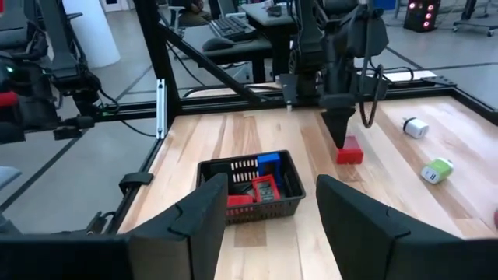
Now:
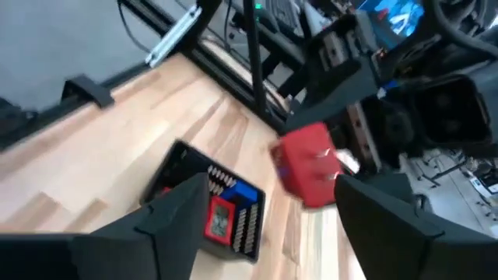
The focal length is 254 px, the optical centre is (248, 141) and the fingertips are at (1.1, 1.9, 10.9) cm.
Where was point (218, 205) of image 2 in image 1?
[259, 183]
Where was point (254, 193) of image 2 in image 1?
[274, 155]
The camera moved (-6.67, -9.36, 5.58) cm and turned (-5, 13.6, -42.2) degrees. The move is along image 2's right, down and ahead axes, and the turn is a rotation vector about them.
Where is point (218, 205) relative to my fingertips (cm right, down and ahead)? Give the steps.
In image 1: (259, 183)
Lens distortion: small
Without the rotation = (259, 183) rotated by (5, -13.6, 42.2) degrees = (180, 138)
Shift in y = 138 - 205 = -67 px
Pixels from centre = 138 - 141 = -3 px
Depth = (focal length · move down - pixels from centre · move ahead) / shift = (254 · (-9.36) - (-3) · 5.58) / (-67) = (-2377.44 - (-16.74)) / (-67) = -2360.7 / (-67) = 35.2 cm
Right of the camera = (x - centre x) · depth / focal length = (218 - 248) · 35.2 / 254 = -4.2 cm
Down from the camera = (y - centre y) · depth / focal length = (205 - 141) · 35.2 / 254 = 8.9 cm
Offset = (right, down, depth) - fingertips = (-4.2, 8.9, 35.2) - (1.1, 1.9, 10.9) = (-5.3, 7.0, 24.3) cm
Is that point where the fingertips would close? no
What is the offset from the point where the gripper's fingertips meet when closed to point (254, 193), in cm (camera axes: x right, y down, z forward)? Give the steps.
In image 1: (274, 155)
Lens distortion: small
Without the rotation = (274, 155) rotated by (5, -13.6, 42.2) degrees = (210, 127)
Shift in y = 127 - 193 = -66 px
Pixels from centre = 127 - 141 = -14 px
Depth = (focal length · move down - pixels from centre · move ahead) / shift = (254 · (-9.36) - (-14) · 5.58) / (-66) = (-2377.44 - (-78.12)) / (-66) = -2299.32 / (-66) = 34.8 cm
Right of the camera = (x - centre x) · depth / focal length = (254 - 248) · 34.8 / 254 = 0.8 cm
Down from the camera = (y - centre y) · depth / focal length = (193 - 141) · 34.8 / 254 = 7.1 cm
Offset = (right, down, depth) - fingertips = (0.8, 7.1, 34.8) - (1.1, 1.9, 10.9) = (-0.3, 5.2, 23.9) cm
Is that point where the fingertips would close? no
